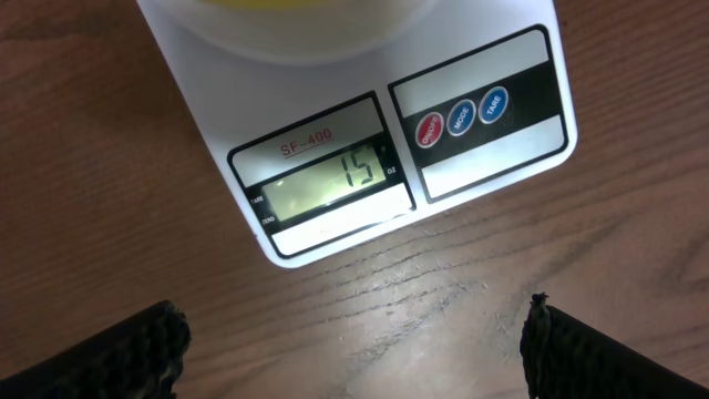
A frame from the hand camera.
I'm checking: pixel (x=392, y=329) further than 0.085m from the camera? yep
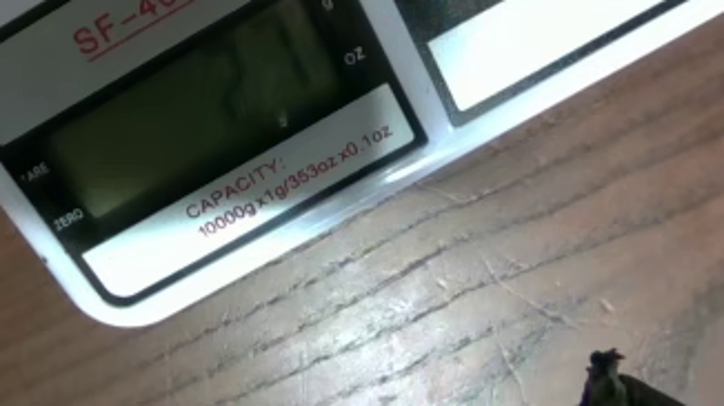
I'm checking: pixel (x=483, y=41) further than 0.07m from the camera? yep
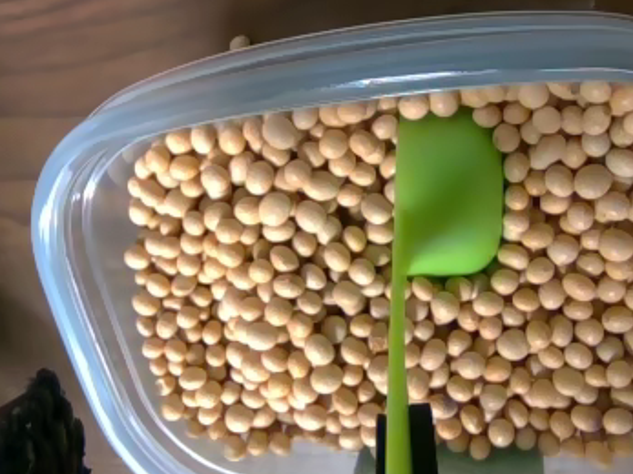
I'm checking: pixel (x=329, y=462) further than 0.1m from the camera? yep
